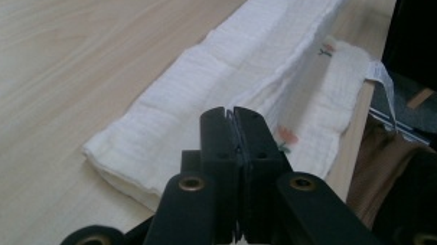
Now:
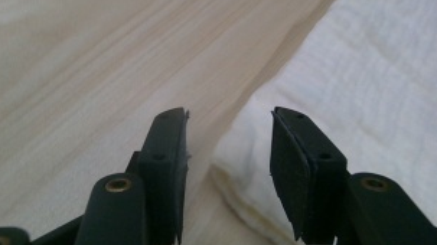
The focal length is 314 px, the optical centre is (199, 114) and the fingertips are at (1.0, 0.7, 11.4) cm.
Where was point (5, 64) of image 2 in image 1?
out of view
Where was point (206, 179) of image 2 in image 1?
[85, 165]
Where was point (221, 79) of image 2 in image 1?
[110, 102]
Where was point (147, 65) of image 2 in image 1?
[56, 98]
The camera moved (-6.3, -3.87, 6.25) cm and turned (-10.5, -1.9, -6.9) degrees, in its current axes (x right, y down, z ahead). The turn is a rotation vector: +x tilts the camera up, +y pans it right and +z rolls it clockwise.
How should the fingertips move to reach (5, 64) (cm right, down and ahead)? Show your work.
Same point in image 1: out of view, so can't triangulate
Depth ≈ 13.2 cm
Right of the camera = (x − centre x) × depth ÷ focal length = (5 − 199) × 13.2 ÷ 314 = -8.2 cm
Down from the camera = (y − centre y) × depth ÷ focal length = (64 − 114) × 13.2 ÷ 314 = -2.1 cm
Offset = (right, down, depth) − fingertips = (-8.2, -2.1, 13.2) − (1.0, 0.7, 11.4) = (-9.2, -2.8, 1.8) cm
Would closing now pinch that exact spot? no
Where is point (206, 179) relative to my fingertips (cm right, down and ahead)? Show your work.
Same point in image 1: (85, 165)
Lens distortion: small
Without the rotation = (85, 165) rotated by (10.5, 1.9, 6.9) degrees = (96, 94)
Parallax in x = 96 − 206 = -110 px
Pixels from centre = 96 − 199 = -103 px
Depth = (focal length × move right − pixels from centre × move ahead) ÷ parallax = (314 × (-6.3) − (-103) × 6.25) ÷ (-110) = (-1978.2 − (-643.75)) ÷ (-110) = -1334.45 ÷ (-110) = 12.1 cm
Right of the camera = (x − centre x) × depth ÷ focal length = (206 − 199) × 12.1 ÷ 314 = 0.3 cm
Down from the camera = (y − centre y) × depth ÷ focal length = (179 − 114) × 12.1 ÷ 314 = 2.5 cm
Offset = (right, down, depth) − fingertips = (0.3, 2.5, 12.1) − (1.0, 0.7, 11.4) = (-0.7, 1.8, 0.7) cm
Would closing now pinch that exact spot? no
